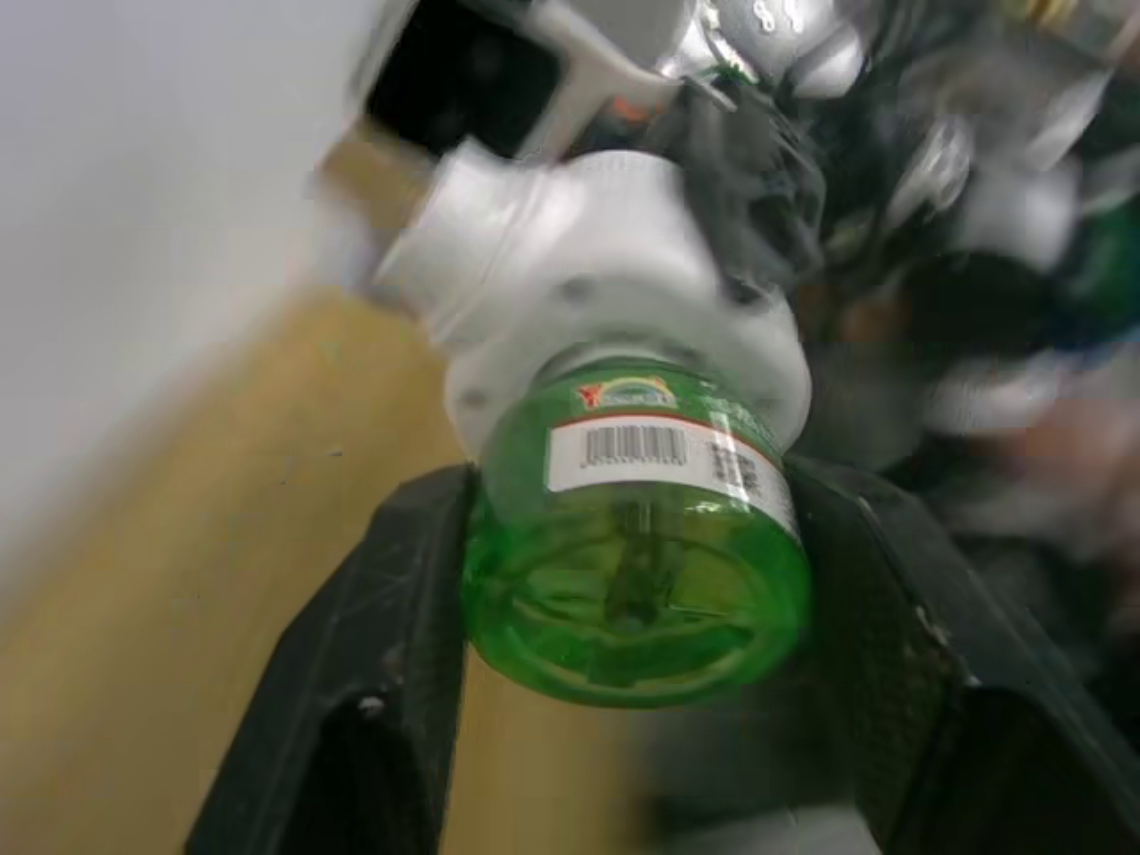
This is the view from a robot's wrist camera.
I'm wondering whether the bottle at x=631, y=554 is less wide than 80 millimetres. Reply YES or NO.
Answer: YES
How far back from the lens is the bottle at x=631, y=554 (millimetres)? A rough figure will do. Write numbers in words.
Answer: eighty millimetres
